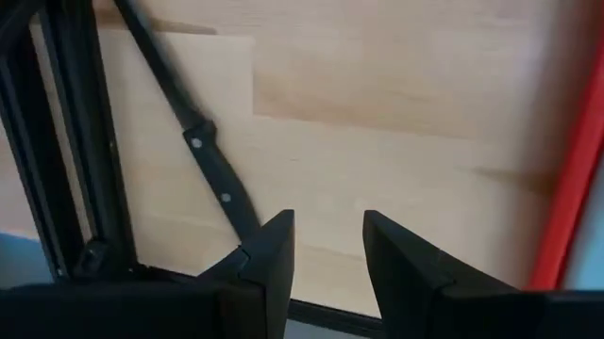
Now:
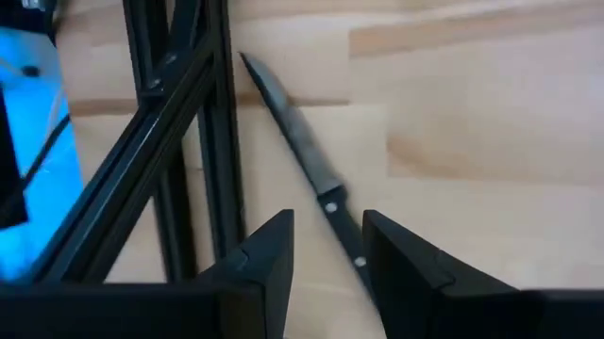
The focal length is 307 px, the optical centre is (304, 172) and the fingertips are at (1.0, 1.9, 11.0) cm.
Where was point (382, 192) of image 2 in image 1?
[249, 130]
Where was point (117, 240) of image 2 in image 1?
out of view
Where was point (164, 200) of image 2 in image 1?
[18, 127]
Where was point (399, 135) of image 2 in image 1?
[268, 72]
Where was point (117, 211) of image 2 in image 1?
out of view
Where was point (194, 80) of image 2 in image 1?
out of view
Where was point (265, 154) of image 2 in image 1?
[131, 81]
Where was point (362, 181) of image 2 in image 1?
[231, 117]
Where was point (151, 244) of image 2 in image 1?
[14, 176]
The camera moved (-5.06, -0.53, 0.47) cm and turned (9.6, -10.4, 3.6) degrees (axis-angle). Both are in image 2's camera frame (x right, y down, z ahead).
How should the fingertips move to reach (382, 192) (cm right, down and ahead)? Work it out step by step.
Match in image 1: (249, 130)
Lens distortion: small
Without the rotation = (249, 130) rotated by (-9.6, 10.4, -3.6) degrees = (305, 184)
Disparity in x = 305 - 382 = -77 px
Pixels from centre = 305 - 304 = 1 px
Depth = (focal length * move right - pixels from centre * move ahead) / disparity = (307 * (-5.06) - 1 * 0.47) / (-77) = (-1553.42 - 0.47) / (-77) = -1553.89 / (-77) = 20.2 cm
Right of the camera = (x - centre x) * depth / focal length = (382 - 304) * 20.2 / 307 = 5.1 cm
Down from the camera = (y - centre y) * depth / focal length = (192 - 172) * 20.2 / 307 = 1.3 cm
Offset = (right, down, depth) - fingertips = (5.1, 1.3, 20.2) - (1.0, 1.9, 11.0) = (4.1, -0.6, 9.2) cm
Would closing now pinch that exact spot? no
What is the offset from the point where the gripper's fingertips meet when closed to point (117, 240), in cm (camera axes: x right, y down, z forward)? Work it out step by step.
Match in image 1: out of view, so can't triangulate
Estimated depth ≈ 13.5 cm
Right of the camera = (x - centre x) * depth / focal length = (117 - 304) * 13.5 / 307 = -8.2 cm
Down from the camera = (y - centre y) * depth / focal length = (240 - 172) * 13.5 / 307 = 3.0 cm
Offset = (right, down, depth) - fingertips = (-8.2, 3.0, 13.5) - (1.0, 1.9, 11.0) = (-9.2, 1.1, 2.5) cm
Would closing now pinch that exact spot? no
